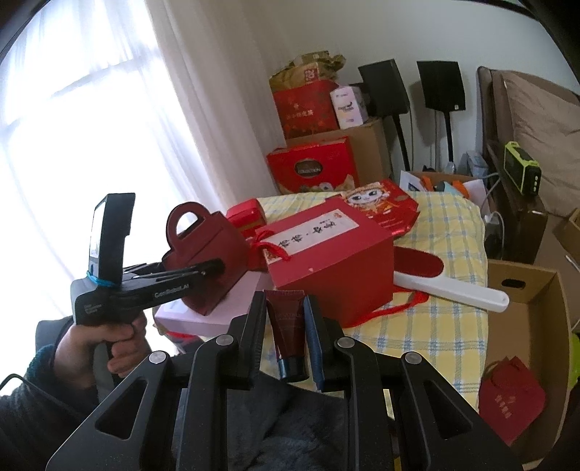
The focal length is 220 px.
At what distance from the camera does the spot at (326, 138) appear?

77.6cm

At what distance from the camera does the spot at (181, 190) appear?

64.3cm

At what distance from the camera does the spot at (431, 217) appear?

33.0cm

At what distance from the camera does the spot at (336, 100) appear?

70.6cm

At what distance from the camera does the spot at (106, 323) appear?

13.7cm

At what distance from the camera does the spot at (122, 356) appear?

15.0cm

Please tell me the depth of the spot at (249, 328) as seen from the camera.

8.9cm

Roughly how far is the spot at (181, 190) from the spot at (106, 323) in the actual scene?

58.1cm

